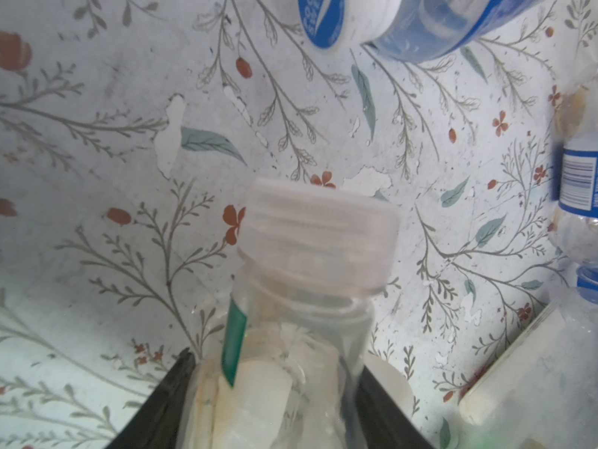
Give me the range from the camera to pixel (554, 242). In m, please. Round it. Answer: approx. 0.23 metres
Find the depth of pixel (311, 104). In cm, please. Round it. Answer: approx. 12 centimetres
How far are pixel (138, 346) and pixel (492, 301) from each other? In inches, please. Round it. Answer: approx. 9 inches
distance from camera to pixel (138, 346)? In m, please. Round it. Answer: approx. 0.10 metres
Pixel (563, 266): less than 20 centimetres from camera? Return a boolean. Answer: false
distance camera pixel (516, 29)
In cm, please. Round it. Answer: approx. 17 centimetres
